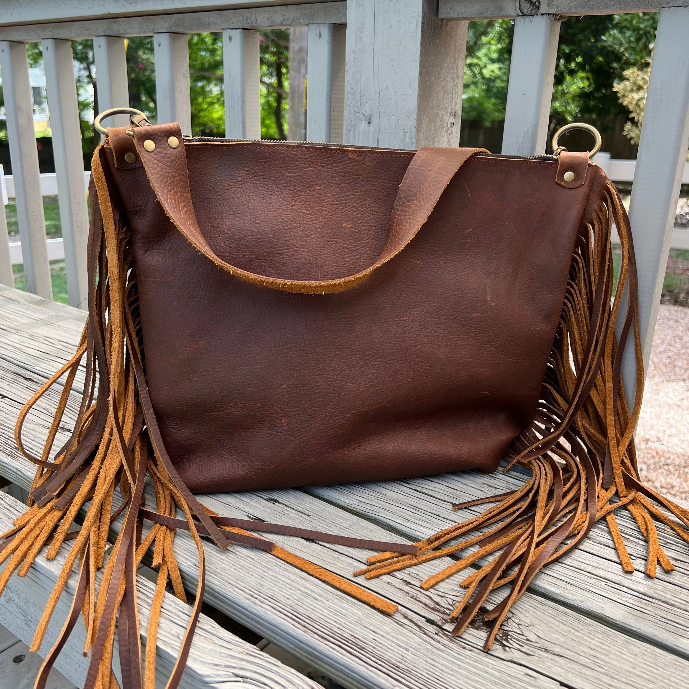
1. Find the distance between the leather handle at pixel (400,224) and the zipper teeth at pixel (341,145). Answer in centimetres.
9.1
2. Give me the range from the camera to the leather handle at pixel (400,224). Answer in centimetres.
84.3
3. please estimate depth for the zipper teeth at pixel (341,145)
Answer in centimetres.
86.4
